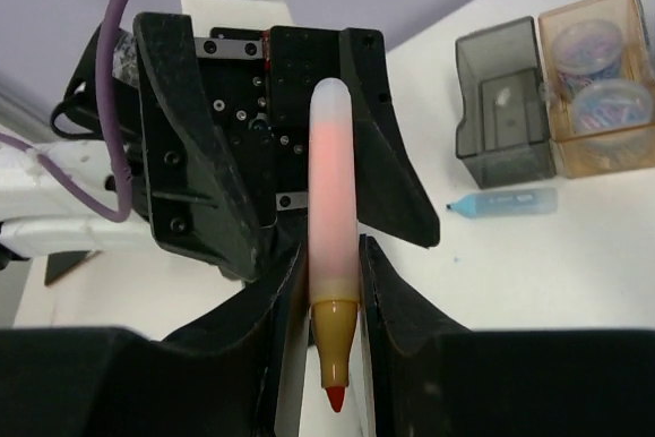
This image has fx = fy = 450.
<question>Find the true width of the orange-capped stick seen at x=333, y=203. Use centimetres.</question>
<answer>1.4cm</answer>
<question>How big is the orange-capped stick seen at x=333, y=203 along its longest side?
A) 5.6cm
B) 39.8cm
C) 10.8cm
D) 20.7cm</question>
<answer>C)</answer>
